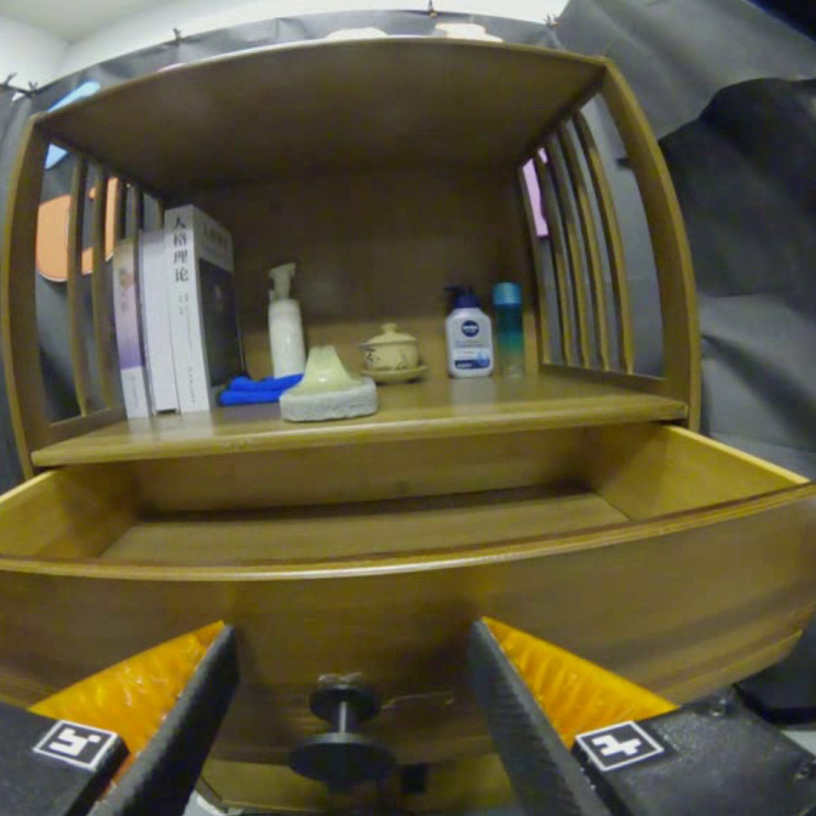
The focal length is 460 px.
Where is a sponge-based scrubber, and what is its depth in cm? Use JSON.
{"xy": [333, 396], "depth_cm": 32.8}
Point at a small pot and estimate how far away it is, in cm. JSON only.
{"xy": [390, 350], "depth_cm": 55.2}
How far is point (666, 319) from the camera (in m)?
0.29
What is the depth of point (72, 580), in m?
0.14
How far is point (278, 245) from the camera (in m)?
0.60
